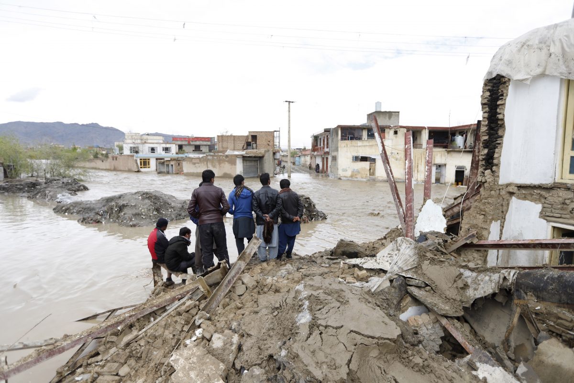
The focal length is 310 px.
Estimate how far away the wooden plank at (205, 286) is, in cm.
378.3
